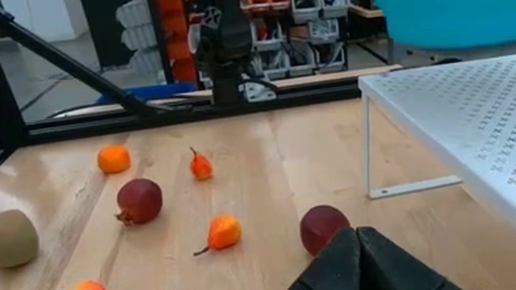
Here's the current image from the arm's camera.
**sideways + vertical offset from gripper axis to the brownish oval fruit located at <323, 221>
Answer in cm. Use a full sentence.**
Aligning the claw with the brownish oval fruit located at <323, 221> in the gripper frame takes 0.1 centimetres to the left and 12.1 centimetres down.

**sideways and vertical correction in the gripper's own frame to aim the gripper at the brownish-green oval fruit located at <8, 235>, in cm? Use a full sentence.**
The sideways and vertical offset from the gripper's axis to the brownish-green oval fruit located at <8, 235> is 30.2 centimetres to the left and 14.5 centimetres down.

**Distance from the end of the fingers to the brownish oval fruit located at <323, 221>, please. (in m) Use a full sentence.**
The straight-line distance between the gripper tips and the brownish oval fruit located at <323, 221> is 0.275 metres.

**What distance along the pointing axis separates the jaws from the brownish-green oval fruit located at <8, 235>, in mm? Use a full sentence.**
The approach-axis offset between the TCP and the brownish-green oval fruit located at <8, 235> is 261 millimetres.

